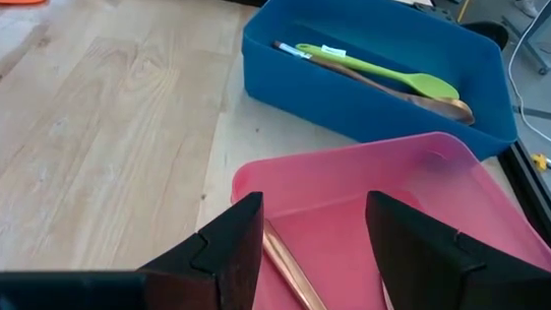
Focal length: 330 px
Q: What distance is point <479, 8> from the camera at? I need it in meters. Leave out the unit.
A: 2.663
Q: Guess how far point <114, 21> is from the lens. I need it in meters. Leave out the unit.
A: 0.365
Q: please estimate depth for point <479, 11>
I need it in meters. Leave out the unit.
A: 2.621
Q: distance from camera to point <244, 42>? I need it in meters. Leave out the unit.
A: 0.283
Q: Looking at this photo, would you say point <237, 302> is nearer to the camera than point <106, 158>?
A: yes
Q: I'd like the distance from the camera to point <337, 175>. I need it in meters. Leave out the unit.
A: 0.243
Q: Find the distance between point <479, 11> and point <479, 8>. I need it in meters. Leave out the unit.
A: 0.068
